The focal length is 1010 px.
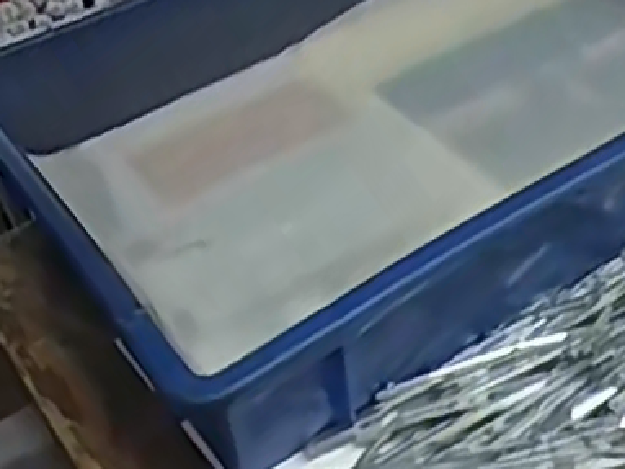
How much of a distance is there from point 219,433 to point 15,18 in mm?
500

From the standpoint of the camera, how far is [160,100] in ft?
2.001

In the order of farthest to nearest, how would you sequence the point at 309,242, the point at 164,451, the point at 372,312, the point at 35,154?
the point at 35,154 → the point at 309,242 → the point at 164,451 → the point at 372,312

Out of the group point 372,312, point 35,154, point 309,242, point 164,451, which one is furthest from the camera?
point 35,154

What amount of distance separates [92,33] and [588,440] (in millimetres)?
342

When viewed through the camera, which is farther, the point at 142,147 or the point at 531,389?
the point at 142,147

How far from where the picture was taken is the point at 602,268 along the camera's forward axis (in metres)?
0.474

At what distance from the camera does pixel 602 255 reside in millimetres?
488

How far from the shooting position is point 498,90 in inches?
23.29

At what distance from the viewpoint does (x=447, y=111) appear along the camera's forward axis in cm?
57.5

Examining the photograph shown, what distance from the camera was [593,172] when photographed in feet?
1.360

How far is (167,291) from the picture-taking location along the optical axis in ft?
1.571

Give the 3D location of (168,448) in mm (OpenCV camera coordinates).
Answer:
(-60, 89, 421)

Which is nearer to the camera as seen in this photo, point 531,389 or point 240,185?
point 531,389

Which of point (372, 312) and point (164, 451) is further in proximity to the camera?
point (164, 451)

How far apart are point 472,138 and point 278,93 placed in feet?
0.418

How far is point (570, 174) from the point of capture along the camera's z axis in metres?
0.409

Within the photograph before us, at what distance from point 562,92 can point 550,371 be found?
0.746ft

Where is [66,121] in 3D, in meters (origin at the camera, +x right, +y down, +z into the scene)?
(-0.137, -0.062, 0.573)

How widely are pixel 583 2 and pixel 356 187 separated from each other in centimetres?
22.9

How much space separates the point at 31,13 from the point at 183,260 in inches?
15.32

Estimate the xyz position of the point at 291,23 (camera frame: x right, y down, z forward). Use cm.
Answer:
(-1.3, -13.2, 64.2)

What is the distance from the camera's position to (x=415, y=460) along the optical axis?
15.83 inches
